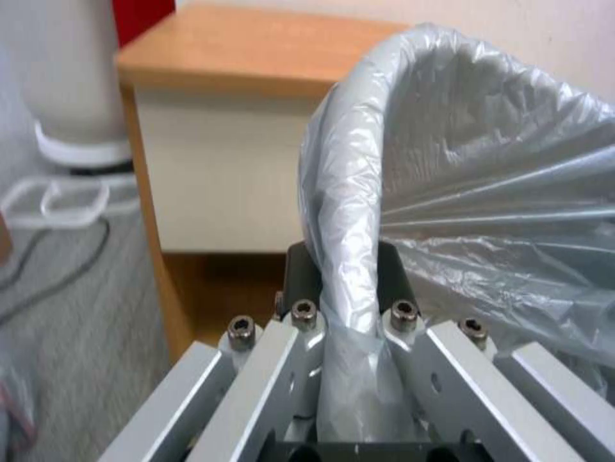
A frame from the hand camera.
[INFO] camera depth of the spot at x=70, y=52: 30.1 in.
[INFO] shallower of the spot at x=193, y=133 and the spot at x=471, y=104: The spot at x=471, y=104.
[INFO] depth to the spot at x=231, y=240: 14.6 in.
[INFO] depth to the spot at x=200, y=22: 16.4 in.
[INFO] measured depth of the spot at x=52, y=337: 23.4 in.
[INFO] range to the spot at x=110, y=342: 23.7 in.
